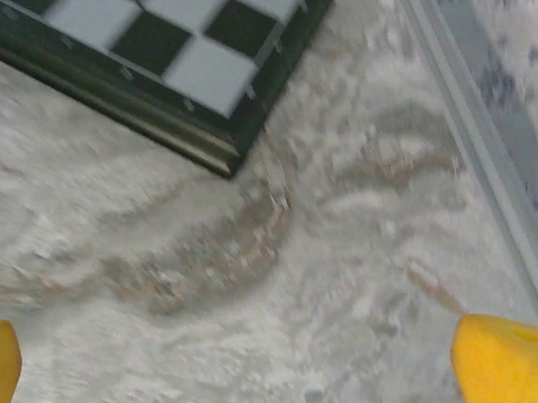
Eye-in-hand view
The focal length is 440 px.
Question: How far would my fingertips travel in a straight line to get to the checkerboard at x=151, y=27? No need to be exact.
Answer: 0.21 metres.

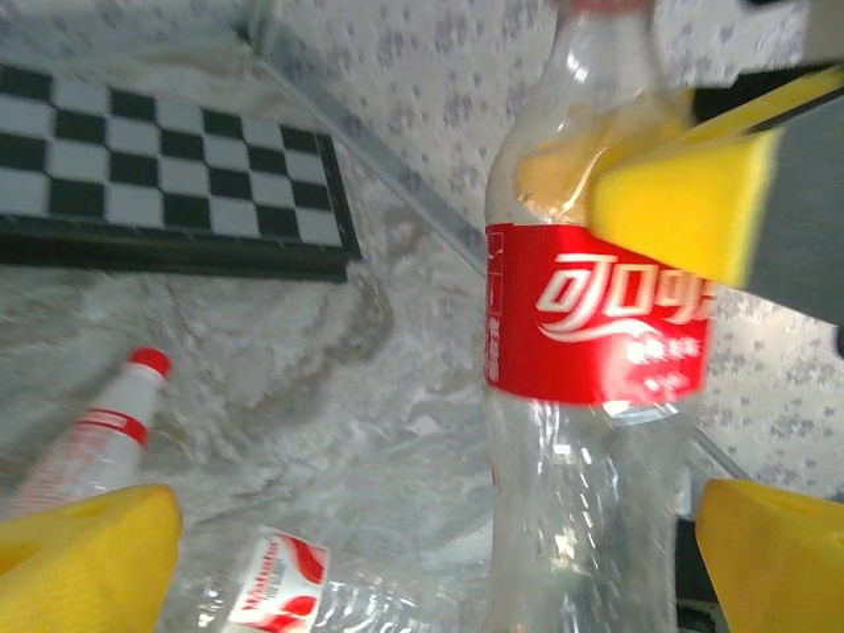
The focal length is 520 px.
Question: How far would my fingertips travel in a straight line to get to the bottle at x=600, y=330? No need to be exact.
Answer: 0.07 metres.

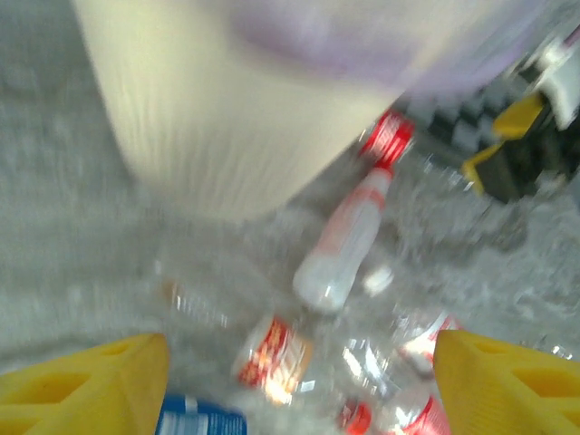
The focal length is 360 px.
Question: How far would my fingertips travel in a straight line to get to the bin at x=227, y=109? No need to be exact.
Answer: 0.14 metres.

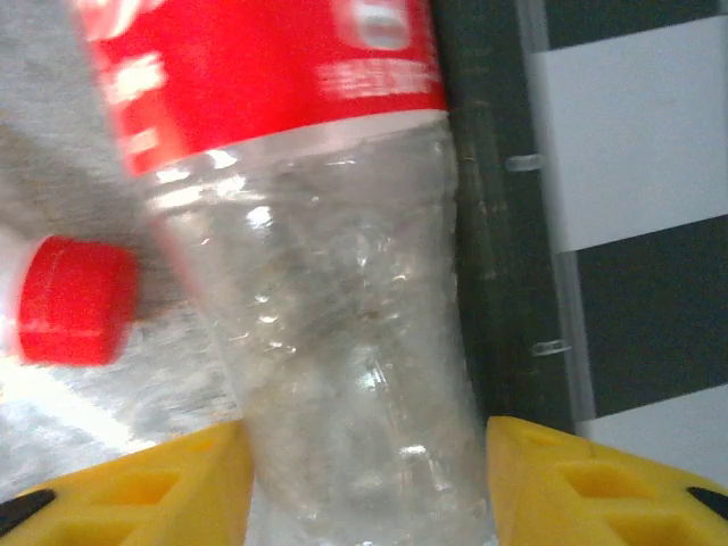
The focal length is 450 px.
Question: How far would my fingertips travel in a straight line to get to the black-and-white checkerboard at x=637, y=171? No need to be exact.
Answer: 0.08 metres.

